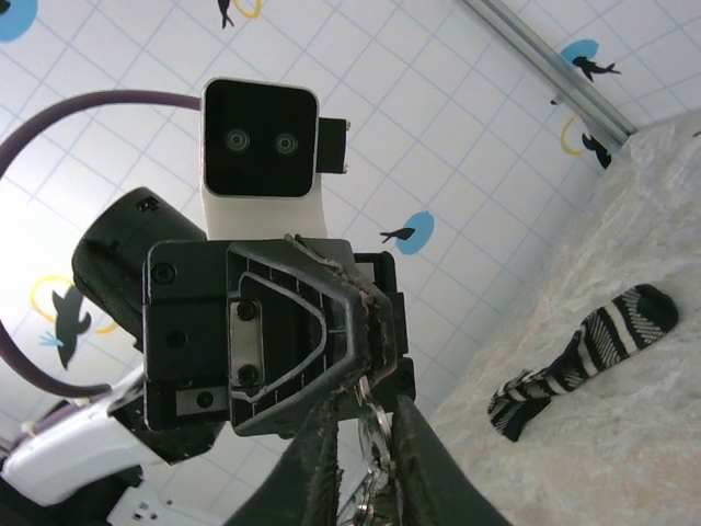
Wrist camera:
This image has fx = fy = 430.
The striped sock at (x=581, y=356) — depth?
48.9cm
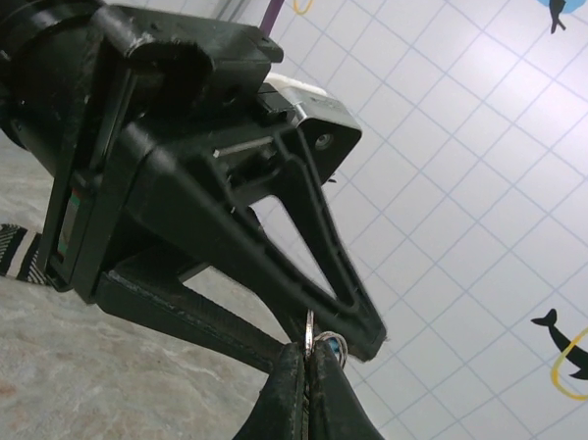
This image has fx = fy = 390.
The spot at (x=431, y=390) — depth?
63.0cm
